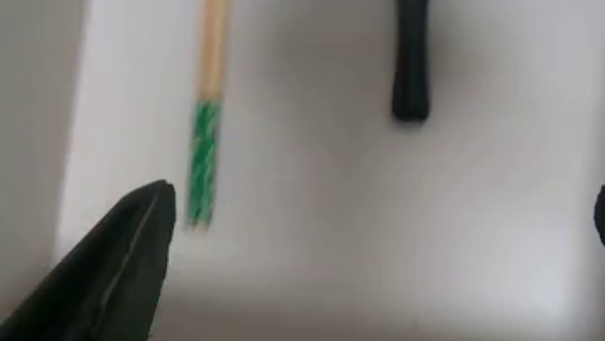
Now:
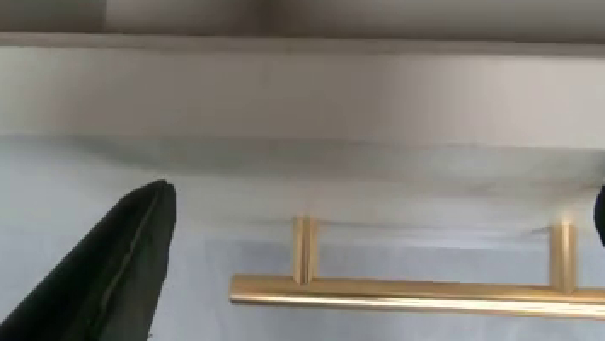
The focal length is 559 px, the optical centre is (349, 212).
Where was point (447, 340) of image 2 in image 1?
hidden
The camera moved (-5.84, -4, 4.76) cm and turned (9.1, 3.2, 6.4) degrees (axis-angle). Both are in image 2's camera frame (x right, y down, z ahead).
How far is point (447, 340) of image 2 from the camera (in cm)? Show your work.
In image 1: hidden, so can't triangulate
Estimated depth ≈ 61.9 cm
